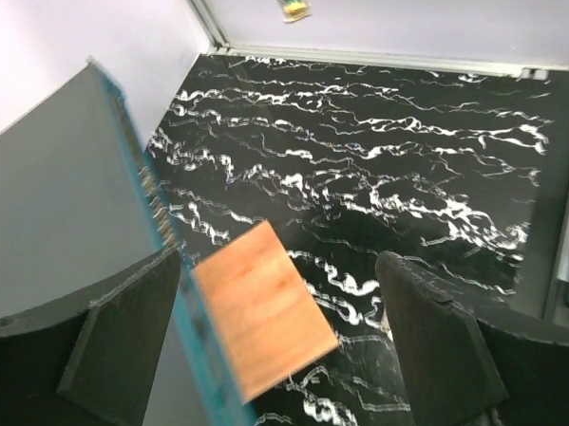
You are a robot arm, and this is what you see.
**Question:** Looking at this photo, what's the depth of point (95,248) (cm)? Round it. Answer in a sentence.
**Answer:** In camera coordinates, point (95,248) has a depth of 28 centimetres.

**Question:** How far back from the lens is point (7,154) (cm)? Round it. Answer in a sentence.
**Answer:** The z-distance from the camera to point (7,154) is 40 centimetres.

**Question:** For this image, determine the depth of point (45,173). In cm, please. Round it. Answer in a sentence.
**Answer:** The depth of point (45,173) is 35 centimetres.

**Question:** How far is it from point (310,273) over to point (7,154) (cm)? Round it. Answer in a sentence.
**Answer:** From point (310,273) to point (7,154) it is 41 centimetres.

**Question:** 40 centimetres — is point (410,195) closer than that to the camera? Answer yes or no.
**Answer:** no

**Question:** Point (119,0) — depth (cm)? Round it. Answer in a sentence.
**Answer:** The distance from the camera to point (119,0) is 65 centimetres.

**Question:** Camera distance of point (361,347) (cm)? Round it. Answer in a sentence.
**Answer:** Point (361,347) sits 49 centimetres from the camera.

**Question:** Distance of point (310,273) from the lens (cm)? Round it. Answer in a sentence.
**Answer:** From the lens, point (310,273) is about 56 centimetres away.

